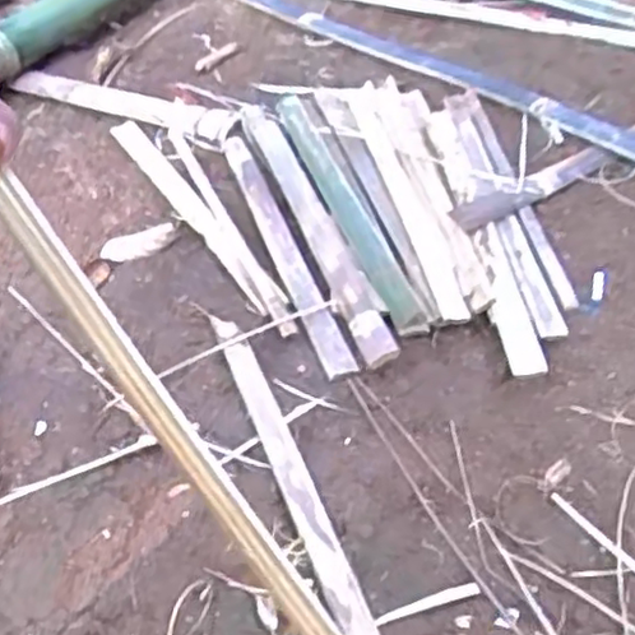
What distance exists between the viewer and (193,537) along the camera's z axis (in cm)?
65.1

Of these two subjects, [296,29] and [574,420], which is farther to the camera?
[296,29]

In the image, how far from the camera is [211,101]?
1098 mm

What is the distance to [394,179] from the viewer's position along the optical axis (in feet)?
3.112

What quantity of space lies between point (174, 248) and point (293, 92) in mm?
311

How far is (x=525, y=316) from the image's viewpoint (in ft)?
2.626

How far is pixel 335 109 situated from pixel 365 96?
0.200 ft

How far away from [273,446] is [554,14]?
840mm

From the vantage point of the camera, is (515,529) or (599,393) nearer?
(515,529)

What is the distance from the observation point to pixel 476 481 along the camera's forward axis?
0.702 m

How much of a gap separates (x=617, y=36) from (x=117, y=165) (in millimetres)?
692

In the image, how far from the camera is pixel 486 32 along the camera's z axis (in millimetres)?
1210

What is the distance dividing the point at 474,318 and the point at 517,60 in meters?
0.500

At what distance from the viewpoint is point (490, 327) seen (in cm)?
82.0

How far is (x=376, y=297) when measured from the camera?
81.1cm

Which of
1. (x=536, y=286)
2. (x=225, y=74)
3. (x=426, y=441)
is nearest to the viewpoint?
(x=426, y=441)

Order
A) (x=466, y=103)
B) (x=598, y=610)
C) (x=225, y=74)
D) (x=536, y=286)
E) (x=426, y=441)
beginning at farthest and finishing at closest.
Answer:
(x=225, y=74)
(x=466, y=103)
(x=536, y=286)
(x=426, y=441)
(x=598, y=610)

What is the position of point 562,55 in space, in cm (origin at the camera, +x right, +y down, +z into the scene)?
(32.4, -34.6, 110.4)

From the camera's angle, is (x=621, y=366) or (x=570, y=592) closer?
(x=570, y=592)

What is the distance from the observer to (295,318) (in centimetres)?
79.8

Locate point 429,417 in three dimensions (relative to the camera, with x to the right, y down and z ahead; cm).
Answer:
(9.9, 8.9, 74.7)

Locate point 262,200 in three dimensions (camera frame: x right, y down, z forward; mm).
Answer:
(-63, -132, 941)

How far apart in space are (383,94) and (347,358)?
43.5 cm
